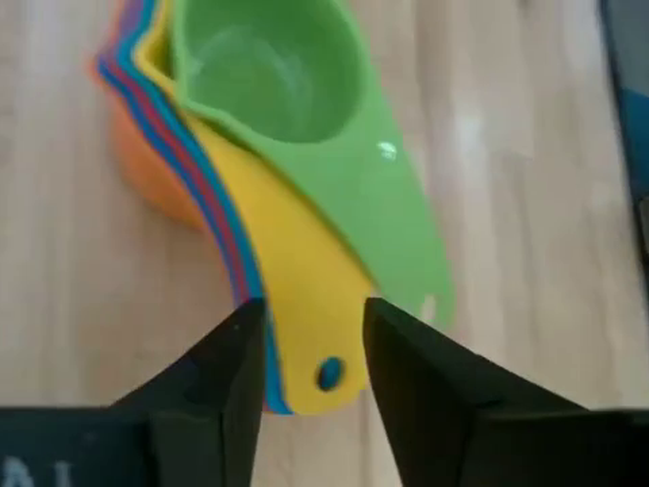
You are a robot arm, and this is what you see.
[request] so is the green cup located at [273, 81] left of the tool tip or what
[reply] yes
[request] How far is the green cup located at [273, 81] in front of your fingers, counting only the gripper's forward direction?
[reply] around 1.8 in
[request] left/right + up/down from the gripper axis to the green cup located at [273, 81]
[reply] 0.4 in left and 2.3 in up
